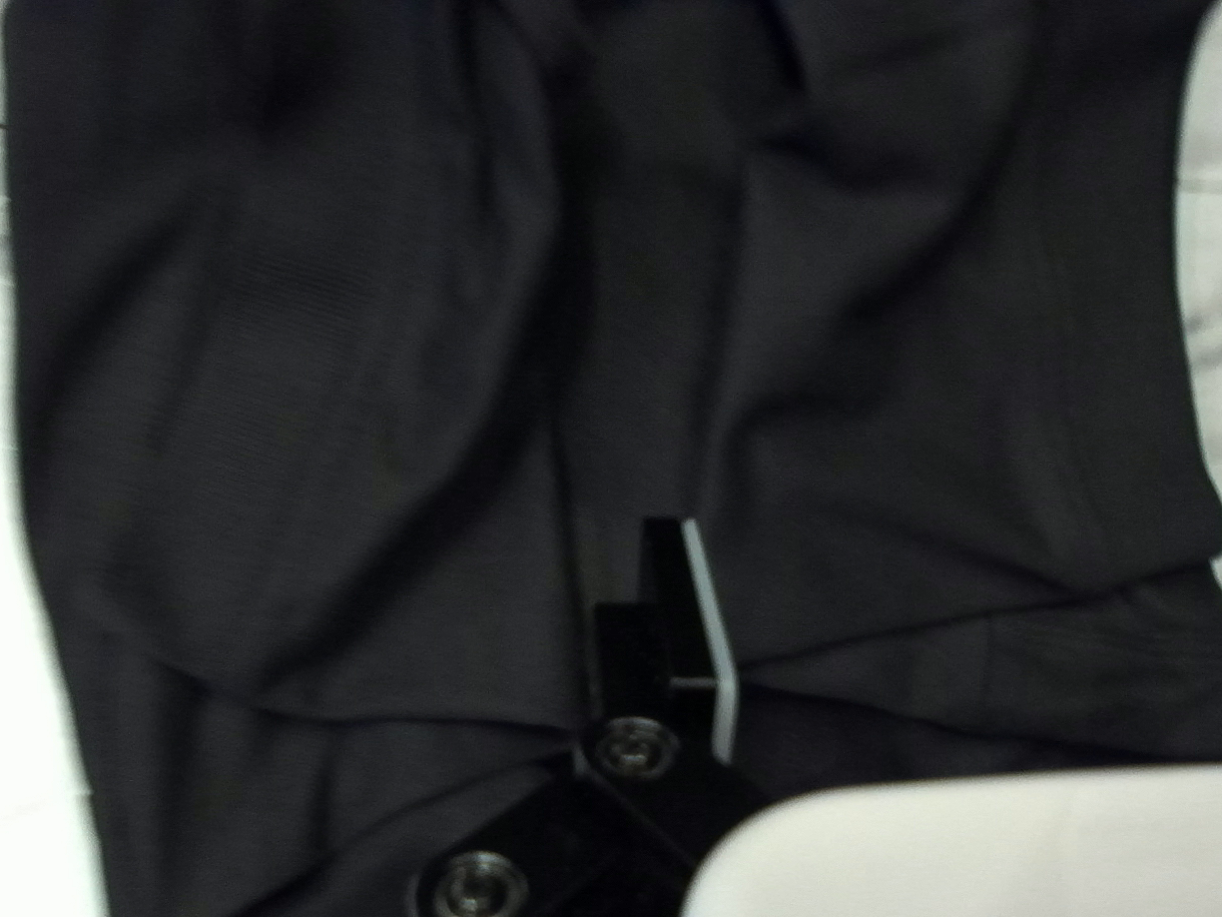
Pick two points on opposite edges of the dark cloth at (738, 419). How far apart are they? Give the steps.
Physical span: about 27.3 cm
Edges: (22, 482), (1187, 381)
Span in pixels = sqrt((1187 - 22)^2 + (482 - 381)^2) = 1169 px
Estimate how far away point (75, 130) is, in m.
0.20
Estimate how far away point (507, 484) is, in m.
0.24
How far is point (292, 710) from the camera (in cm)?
22.0
